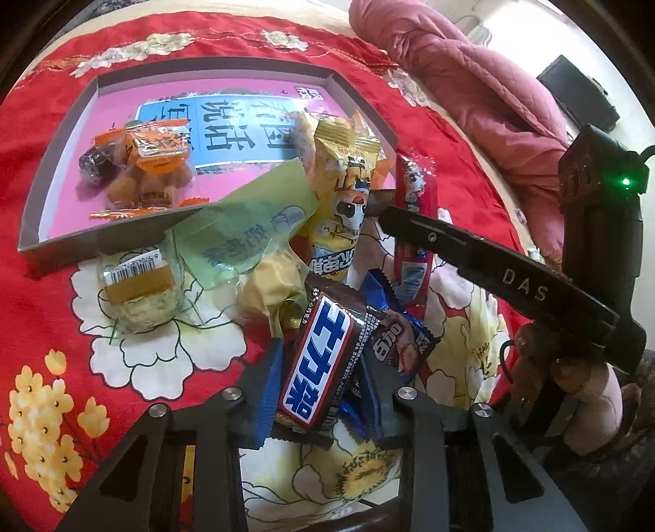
> From this vantage point, how far off is the surface at (508, 142)? (Unit: inches) Number only.
15.5
> need distance the surface at (130, 317) to the surface at (508, 142)
(Unit: inches) Number only.
26.7
> Range to the surface at (233, 334)? (Unit: inches) Number only.
4.9
> I'd like the distance from the camera to the surface at (501, 302). (Unit: inches) Number only.
9.3
> Could you estimate how far the surface at (421, 179) is from the camera? (Unit: inches) Number only.
5.1
